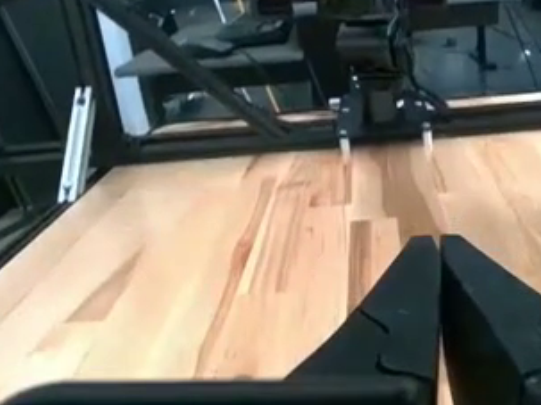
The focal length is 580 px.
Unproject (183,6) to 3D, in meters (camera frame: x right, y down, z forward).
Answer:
(-0.558, -1.282, 3.865)

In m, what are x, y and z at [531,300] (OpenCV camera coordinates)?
(0.034, 0.013, 0.073)

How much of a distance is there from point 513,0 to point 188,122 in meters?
0.639

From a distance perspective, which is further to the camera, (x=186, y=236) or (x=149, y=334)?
(x=186, y=236)

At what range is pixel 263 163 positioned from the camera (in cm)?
75.4

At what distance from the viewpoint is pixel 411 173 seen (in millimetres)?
641

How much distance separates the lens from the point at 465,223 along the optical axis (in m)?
0.514

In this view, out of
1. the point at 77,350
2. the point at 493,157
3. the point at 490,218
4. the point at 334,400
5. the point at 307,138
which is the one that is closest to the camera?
the point at 334,400

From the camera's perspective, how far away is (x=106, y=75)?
0.774m

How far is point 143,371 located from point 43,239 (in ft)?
0.901

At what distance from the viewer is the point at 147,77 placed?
1.077 meters

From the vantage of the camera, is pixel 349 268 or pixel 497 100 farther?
pixel 497 100

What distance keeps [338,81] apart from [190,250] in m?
0.670

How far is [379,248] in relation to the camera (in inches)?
19.68

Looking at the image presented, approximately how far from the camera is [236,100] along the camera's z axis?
77.6 cm

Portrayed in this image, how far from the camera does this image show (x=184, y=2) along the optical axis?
3.840 meters

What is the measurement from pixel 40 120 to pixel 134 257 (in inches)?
101.41

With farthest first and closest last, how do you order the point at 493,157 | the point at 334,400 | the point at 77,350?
the point at 493,157, the point at 77,350, the point at 334,400

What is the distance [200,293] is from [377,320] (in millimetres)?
422

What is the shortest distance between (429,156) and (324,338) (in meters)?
0.356

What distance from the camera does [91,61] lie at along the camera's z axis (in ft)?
2.496

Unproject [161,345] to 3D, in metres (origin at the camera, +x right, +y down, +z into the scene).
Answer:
(-0.072, 0.098, 0.430)

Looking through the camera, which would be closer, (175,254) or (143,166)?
(175,254)
